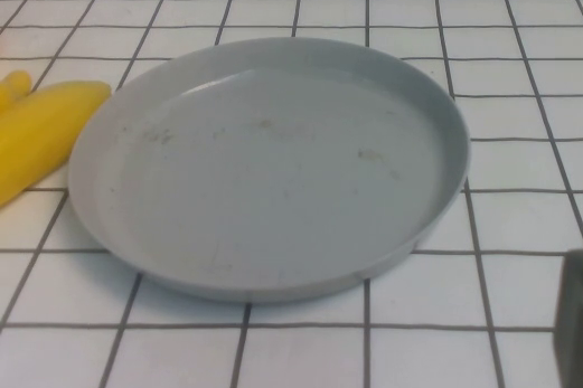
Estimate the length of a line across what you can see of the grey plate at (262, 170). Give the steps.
True size ≈ 19.2 cm
Edges: (69, 169), (466, 169)
Size in pixels = 466 - 69 = 397 px
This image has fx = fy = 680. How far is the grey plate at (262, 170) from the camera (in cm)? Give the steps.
Distance = focal length * true size / size in pixels = 680 * 19.2 / 397 = 32.9 cm
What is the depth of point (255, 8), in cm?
50.3
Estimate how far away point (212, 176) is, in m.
0.349
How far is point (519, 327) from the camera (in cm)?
28.3
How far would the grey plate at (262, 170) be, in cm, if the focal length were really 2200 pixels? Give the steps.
Distance = focal length * true size / size in pixels = 2200 * 19.2 / 397 = 106.4 cm
